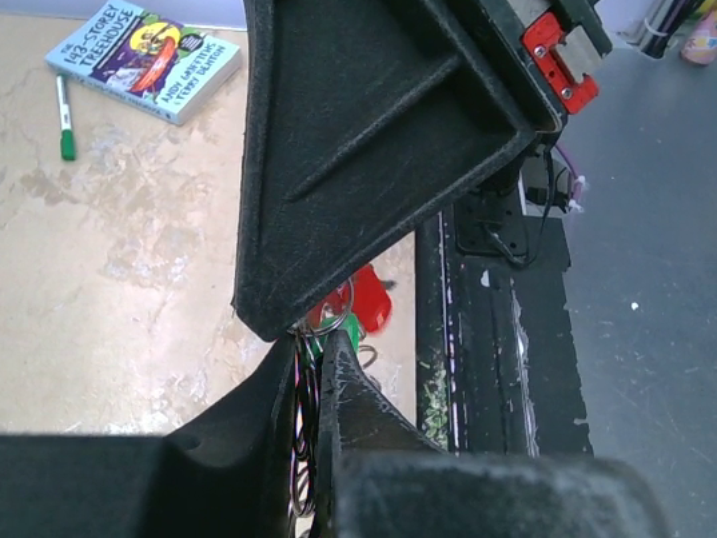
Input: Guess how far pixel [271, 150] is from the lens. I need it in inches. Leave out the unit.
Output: 4.6
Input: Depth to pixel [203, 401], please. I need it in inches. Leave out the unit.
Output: 16.9
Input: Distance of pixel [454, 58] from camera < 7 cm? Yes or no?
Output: No.
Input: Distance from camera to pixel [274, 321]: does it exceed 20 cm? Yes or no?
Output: No.
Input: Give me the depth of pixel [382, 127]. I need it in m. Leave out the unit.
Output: 0.114
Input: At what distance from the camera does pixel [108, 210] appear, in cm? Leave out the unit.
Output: 51.9
